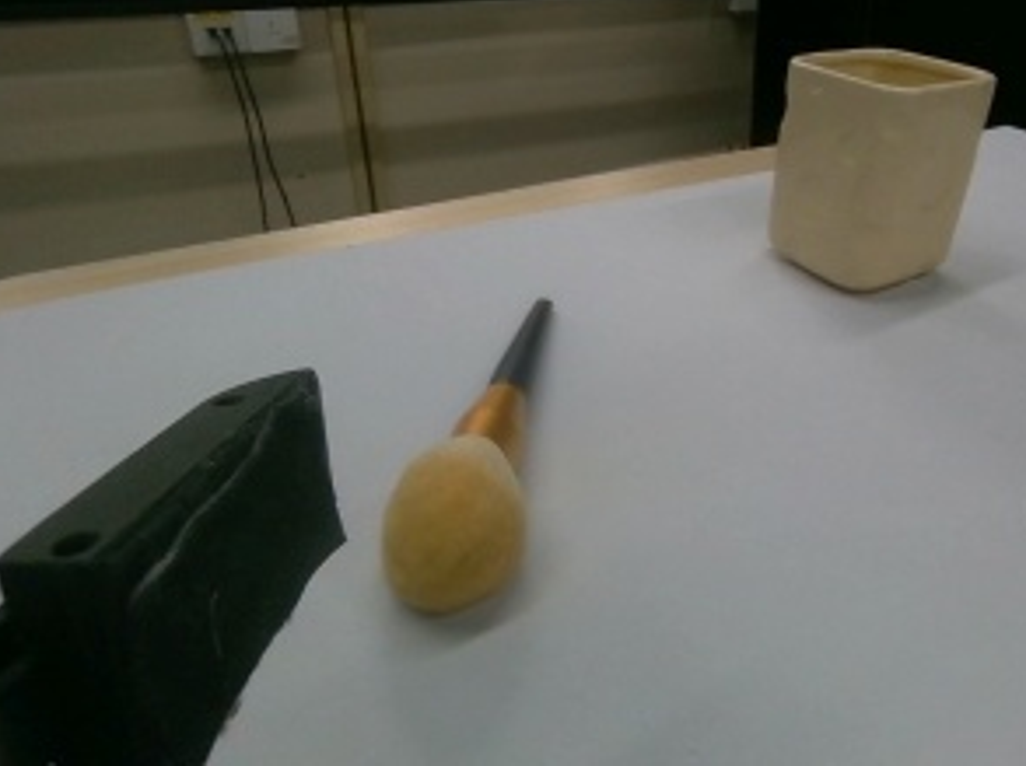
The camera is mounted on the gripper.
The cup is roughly ten centimetres across.
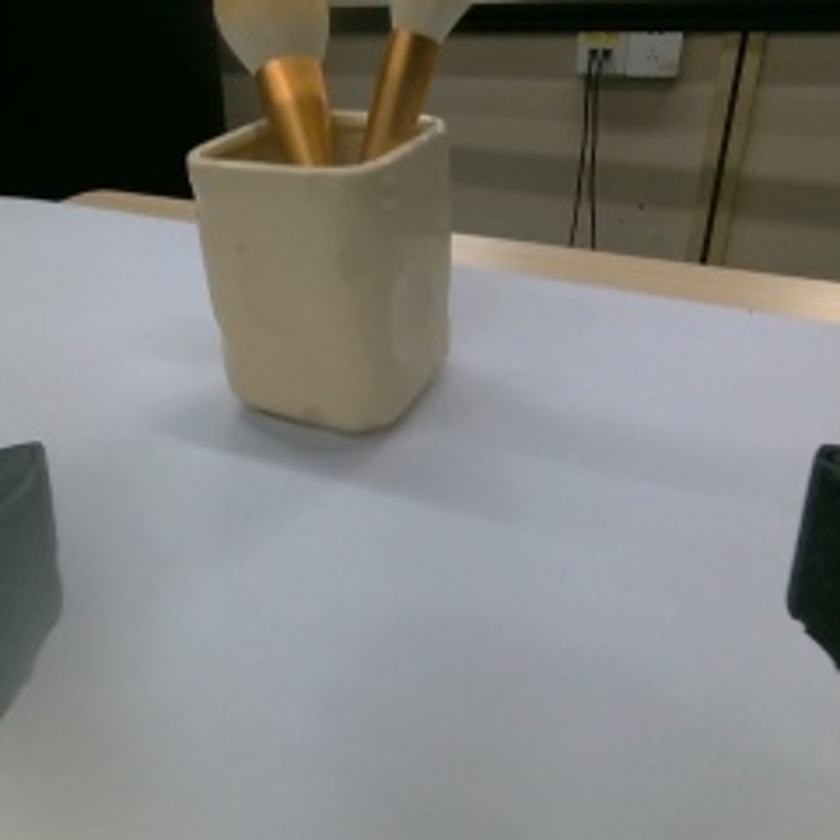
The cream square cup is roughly ten centimetres across.
